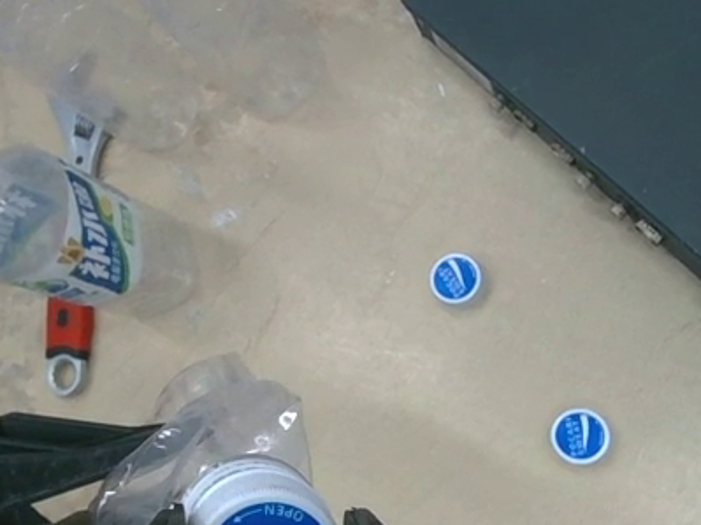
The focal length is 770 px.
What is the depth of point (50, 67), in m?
0.43
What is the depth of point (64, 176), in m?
0.40
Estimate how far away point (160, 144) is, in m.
0.54
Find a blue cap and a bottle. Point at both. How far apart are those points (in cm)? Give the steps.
Blue cap: pixel (580, 431), depth ~ 39.9 cm
Bottle: pixel (57, 30), depth ~ 41.2 cm
Difference across the image ~ 35.2 cm
Depth difference = 41.2 - 39.9 = 1.3 cm
Straight-line distance = sqrt(difference across the image**2 + depth difference**2) = sqrt(35.2**2 + 1.3**2) = 35.2 cm
